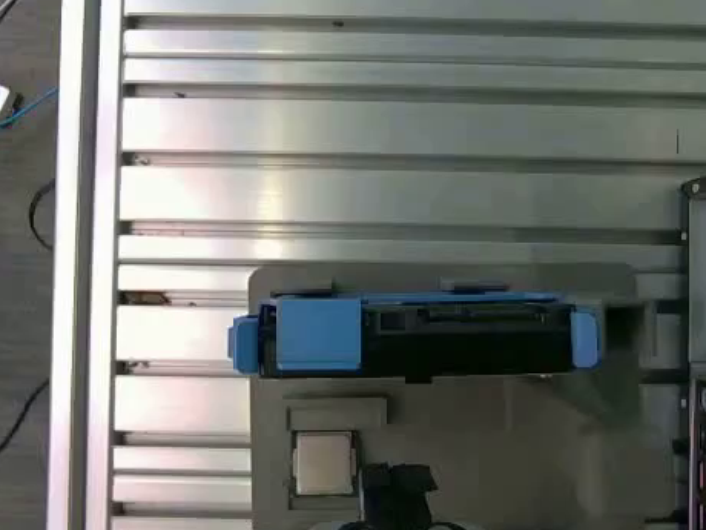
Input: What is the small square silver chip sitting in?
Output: The chip is sitting in a recess in the grey tray.
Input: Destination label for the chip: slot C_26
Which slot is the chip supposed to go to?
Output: The chip should go to slot C_26.
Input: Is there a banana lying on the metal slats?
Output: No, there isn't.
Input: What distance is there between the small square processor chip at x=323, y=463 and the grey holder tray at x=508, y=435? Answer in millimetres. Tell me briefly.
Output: Looks like 103 millimeters.
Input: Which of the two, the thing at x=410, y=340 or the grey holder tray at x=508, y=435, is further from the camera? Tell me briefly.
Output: The farther one is the grey holder tray.
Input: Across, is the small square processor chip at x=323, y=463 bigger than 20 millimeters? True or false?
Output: true
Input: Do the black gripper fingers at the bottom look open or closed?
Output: They look closed, with the fingers close together.
